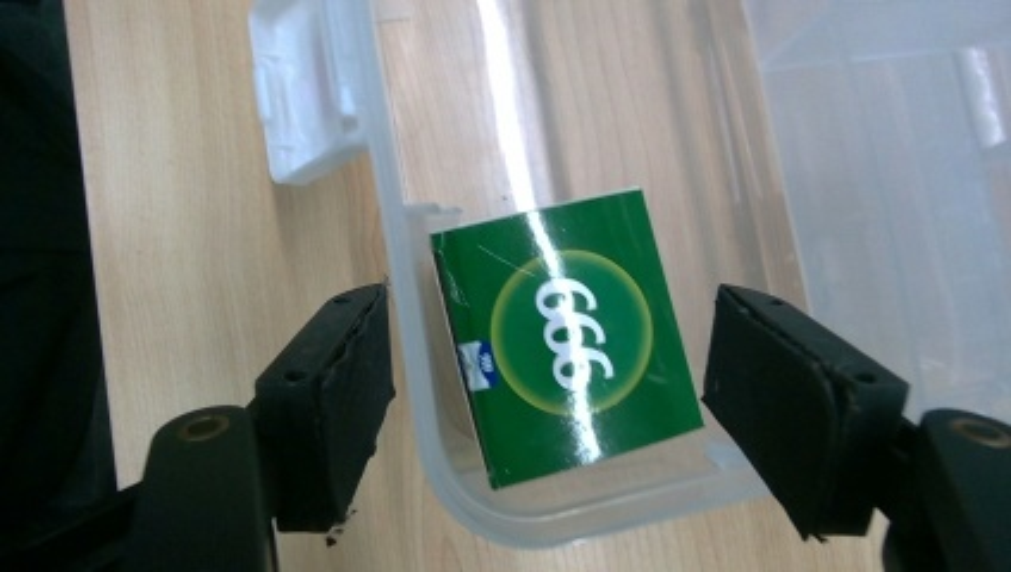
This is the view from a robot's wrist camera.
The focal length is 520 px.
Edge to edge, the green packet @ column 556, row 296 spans 72 millimetres.
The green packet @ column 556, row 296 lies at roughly 170 millimetres from the camera.
